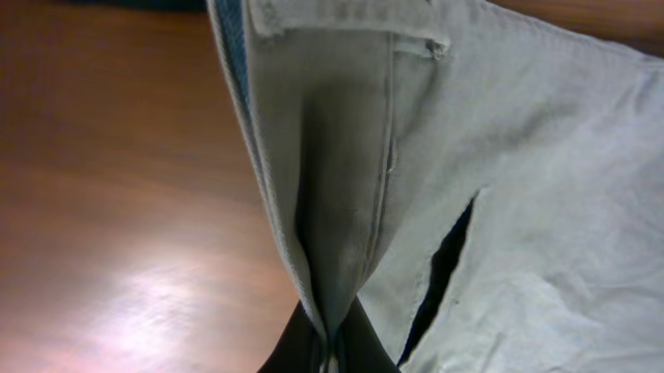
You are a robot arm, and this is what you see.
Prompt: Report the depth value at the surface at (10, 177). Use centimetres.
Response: 35 centimetres

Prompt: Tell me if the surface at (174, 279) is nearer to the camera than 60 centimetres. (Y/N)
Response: Y

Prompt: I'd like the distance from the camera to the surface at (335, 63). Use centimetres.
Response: 28 centimetres

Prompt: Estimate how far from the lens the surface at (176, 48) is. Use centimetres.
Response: 30 centimetres

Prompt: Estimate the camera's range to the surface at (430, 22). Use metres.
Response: 0.27 metres

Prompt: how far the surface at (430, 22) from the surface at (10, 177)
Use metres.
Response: 0.44 metres

